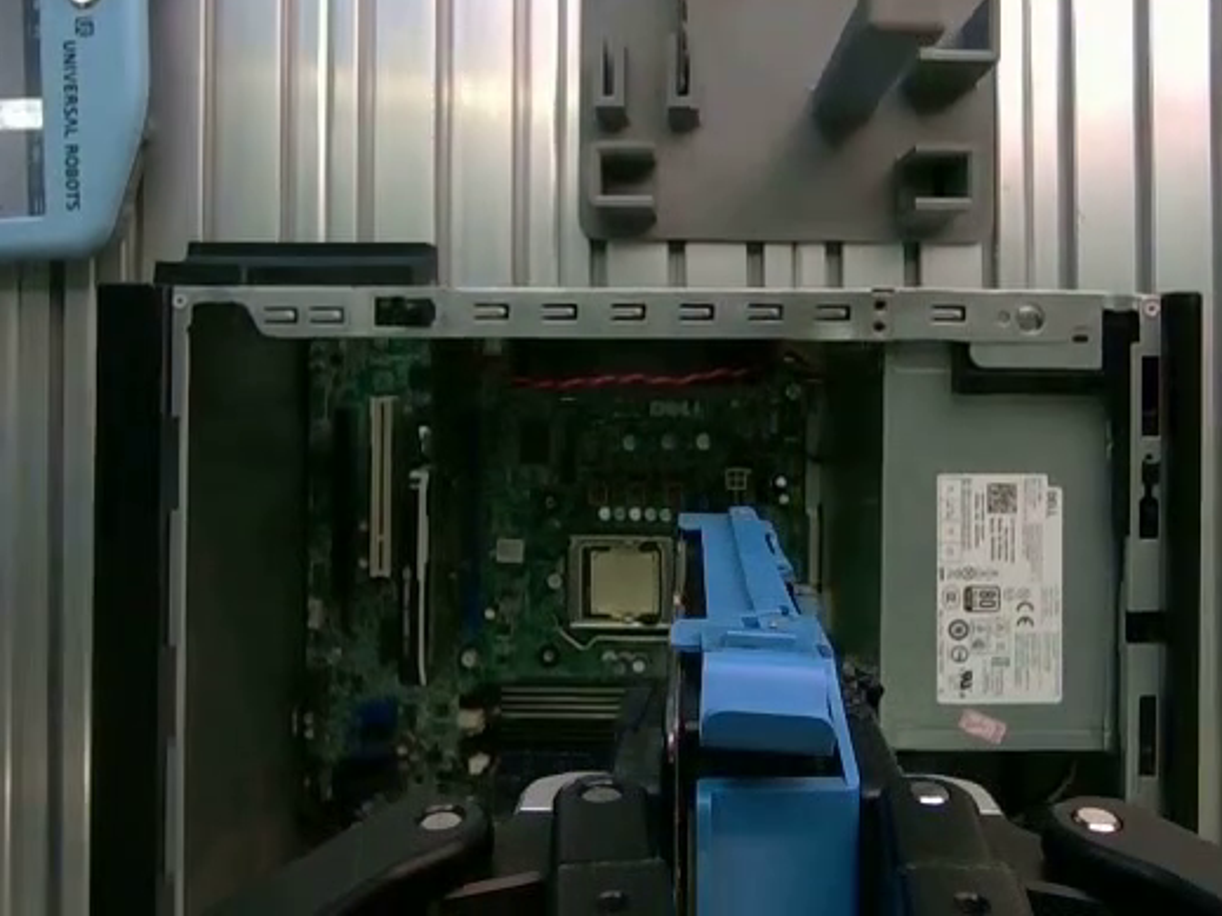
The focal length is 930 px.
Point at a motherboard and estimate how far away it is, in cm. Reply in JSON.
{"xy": [497, 493], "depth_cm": 45.3}
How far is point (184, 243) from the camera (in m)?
0.470
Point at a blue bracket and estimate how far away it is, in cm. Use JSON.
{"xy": [775, 839], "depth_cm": 11.8}
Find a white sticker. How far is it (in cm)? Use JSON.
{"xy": [997, 521], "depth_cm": 31.4}
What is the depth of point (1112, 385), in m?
0.309
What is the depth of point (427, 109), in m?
0.472
